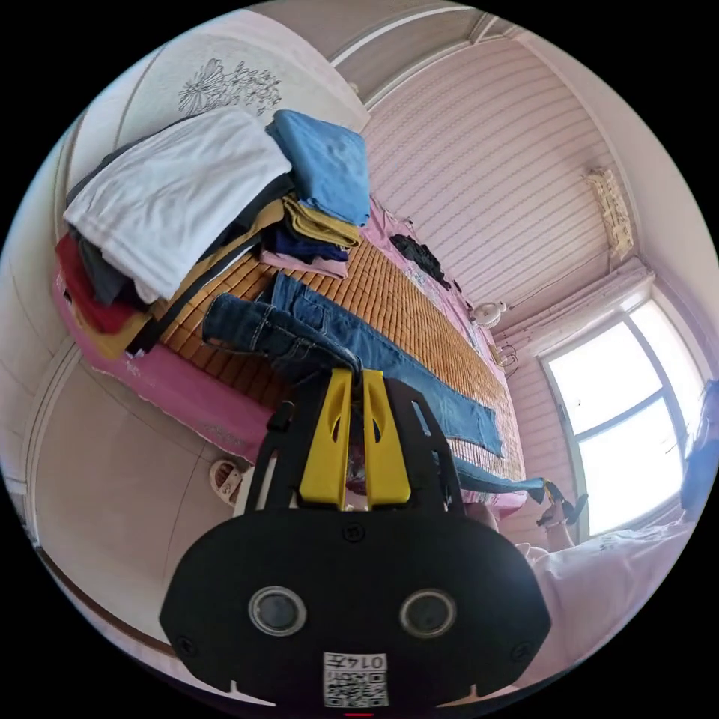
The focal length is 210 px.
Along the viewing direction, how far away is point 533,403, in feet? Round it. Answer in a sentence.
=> The camera is 7ft from point 533,403.
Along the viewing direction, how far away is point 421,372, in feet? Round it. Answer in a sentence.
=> The camera is 2ft from point 421,372.
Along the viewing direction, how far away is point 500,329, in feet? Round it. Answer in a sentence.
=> The camera is 9ft from point 500,329.
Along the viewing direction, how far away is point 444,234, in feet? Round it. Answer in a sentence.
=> The camera is 6ft from point 444,234.
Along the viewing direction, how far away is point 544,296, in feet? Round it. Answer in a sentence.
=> The camera is 7ft from point 544,296.
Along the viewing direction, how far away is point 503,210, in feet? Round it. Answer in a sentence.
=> The camera is 5ft from point 503,210.
